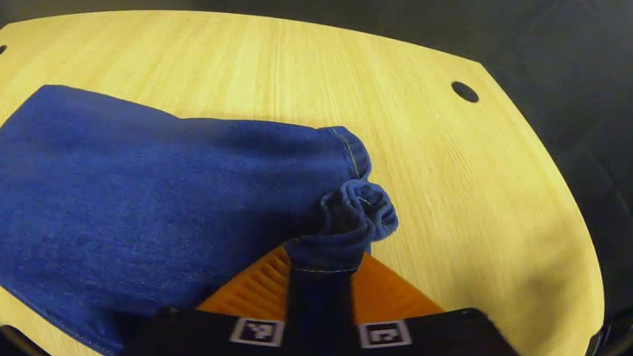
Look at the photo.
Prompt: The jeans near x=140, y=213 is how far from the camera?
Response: 16.4 cm

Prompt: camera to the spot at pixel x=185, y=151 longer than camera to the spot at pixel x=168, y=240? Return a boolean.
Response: True

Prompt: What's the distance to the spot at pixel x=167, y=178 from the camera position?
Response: 18.4 cm

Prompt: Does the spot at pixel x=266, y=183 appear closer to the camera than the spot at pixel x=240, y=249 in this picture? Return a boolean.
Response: False

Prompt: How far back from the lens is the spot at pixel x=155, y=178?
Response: 18.1 cm

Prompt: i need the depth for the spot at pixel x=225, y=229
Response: 17.6 cm

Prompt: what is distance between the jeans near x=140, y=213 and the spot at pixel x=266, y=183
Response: 9.6 cm

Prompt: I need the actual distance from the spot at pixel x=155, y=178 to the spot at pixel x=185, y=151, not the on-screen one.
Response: 3.5 cm

